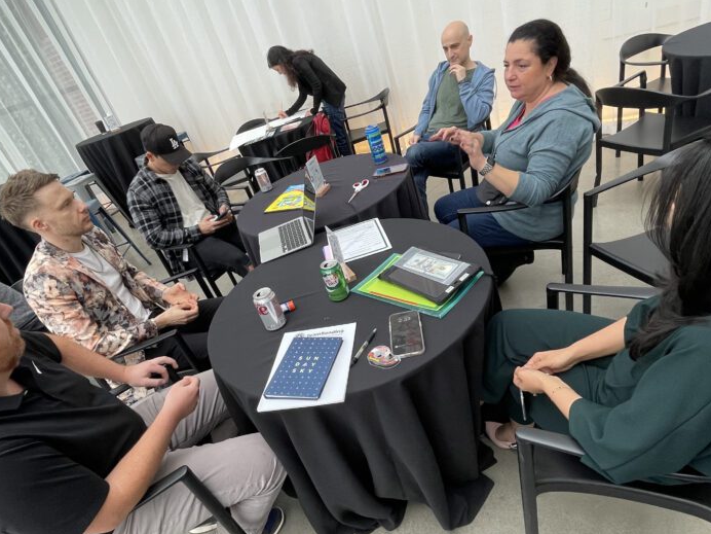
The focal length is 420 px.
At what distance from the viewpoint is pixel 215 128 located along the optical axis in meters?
5.38

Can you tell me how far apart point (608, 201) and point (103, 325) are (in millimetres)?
3013

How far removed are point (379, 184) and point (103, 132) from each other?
12.7ft

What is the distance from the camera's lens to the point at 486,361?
132 cm

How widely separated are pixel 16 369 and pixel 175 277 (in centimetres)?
101

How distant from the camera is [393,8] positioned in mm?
3791

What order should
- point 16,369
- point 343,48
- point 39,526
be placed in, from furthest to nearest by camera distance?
point 343,48 > point 16,369 > point 39,526

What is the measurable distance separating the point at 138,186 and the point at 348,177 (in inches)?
45.9

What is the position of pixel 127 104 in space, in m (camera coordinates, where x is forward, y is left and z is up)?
(5.42, 2.92, 2.08)

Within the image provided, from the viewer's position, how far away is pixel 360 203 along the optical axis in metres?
1.95

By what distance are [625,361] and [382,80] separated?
378 centimetres

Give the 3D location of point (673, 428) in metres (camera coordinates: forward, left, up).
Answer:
(0.73, -0.55, -0.28)

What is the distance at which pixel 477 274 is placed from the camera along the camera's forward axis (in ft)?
4.12

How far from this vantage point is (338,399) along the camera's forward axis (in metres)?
0.98

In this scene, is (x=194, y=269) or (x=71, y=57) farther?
(x=71, y=57)

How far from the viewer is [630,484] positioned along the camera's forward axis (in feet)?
3.01

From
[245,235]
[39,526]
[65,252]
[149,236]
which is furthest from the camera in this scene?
[149,236]

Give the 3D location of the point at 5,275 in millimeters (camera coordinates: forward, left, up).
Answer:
(3241, 2705, -66)

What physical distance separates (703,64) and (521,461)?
2353 mm

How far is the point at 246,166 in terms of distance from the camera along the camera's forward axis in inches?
112

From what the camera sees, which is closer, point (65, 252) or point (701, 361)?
point (701, 361)

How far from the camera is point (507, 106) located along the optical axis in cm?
389

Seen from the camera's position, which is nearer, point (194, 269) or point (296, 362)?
point (296, 362)
